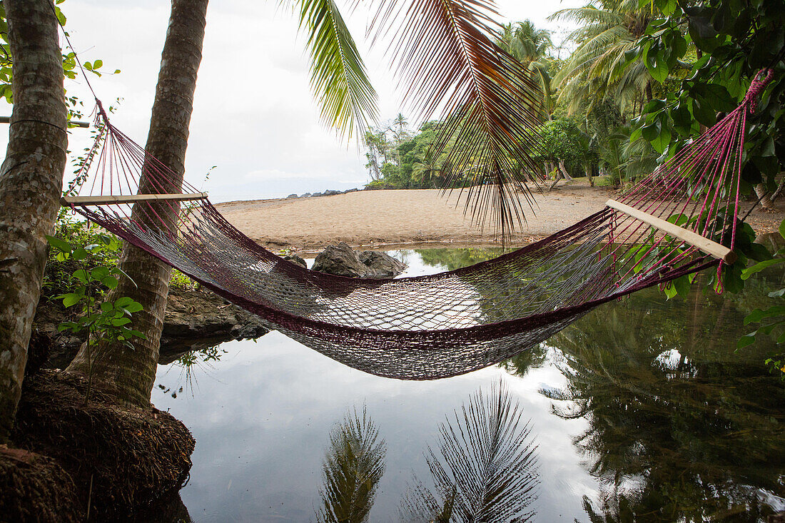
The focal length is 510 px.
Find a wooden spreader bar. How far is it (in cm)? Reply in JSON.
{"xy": [130, 199], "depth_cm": 193.1}
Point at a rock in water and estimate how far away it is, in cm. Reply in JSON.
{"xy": [357, 263], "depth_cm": 498.0}
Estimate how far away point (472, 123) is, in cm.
210.1
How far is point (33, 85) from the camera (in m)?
1.631
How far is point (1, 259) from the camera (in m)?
1.467
